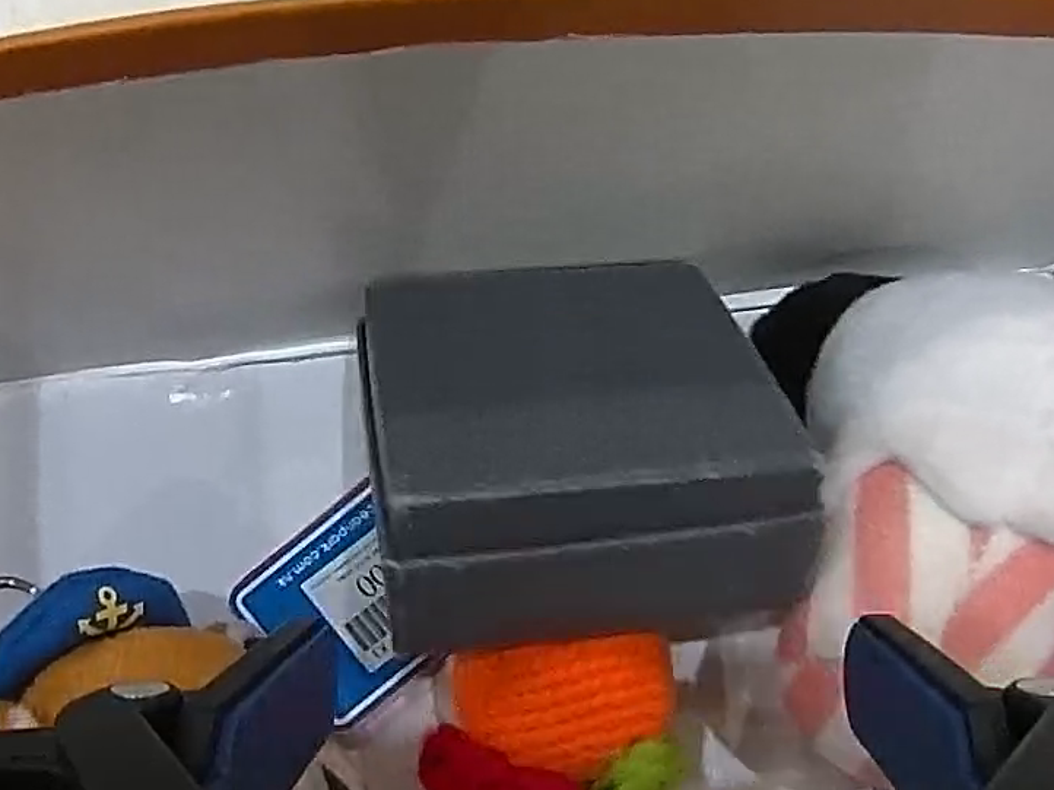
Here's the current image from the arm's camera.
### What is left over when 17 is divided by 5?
2

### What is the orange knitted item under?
The orange knitted item is under the edge of the dark grey box.

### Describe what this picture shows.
A gripper reaches into a white container holding a dark grey box, a blue tag and several soft toys.

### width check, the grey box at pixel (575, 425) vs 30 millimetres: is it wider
yes

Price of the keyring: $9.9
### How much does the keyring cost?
The keyring costs $9.9.

